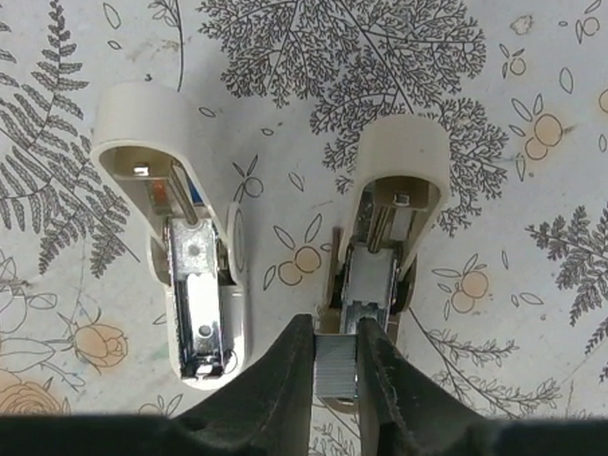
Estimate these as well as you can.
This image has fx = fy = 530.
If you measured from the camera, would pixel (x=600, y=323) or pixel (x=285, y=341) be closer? pixel (x=285, y=341)
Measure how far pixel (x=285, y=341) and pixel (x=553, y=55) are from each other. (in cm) 13.8 centimetres
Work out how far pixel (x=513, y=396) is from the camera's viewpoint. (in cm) 18.8 centimetres
